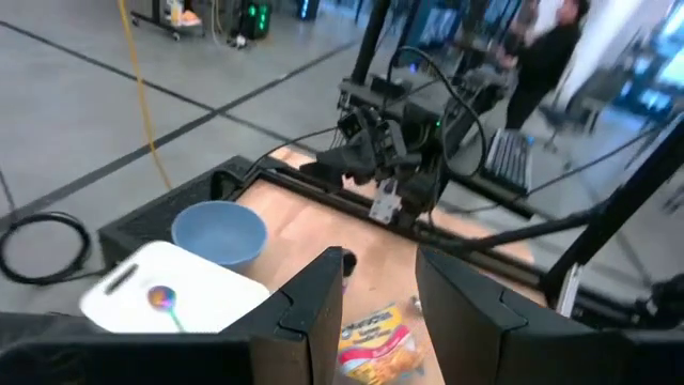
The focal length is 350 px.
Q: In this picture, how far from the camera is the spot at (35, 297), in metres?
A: ~1.268m
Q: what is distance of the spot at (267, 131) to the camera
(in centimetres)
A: ~276.9cm
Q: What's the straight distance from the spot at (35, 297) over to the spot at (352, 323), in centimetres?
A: ~135.3cm
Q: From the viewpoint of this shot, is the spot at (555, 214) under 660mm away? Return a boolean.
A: false
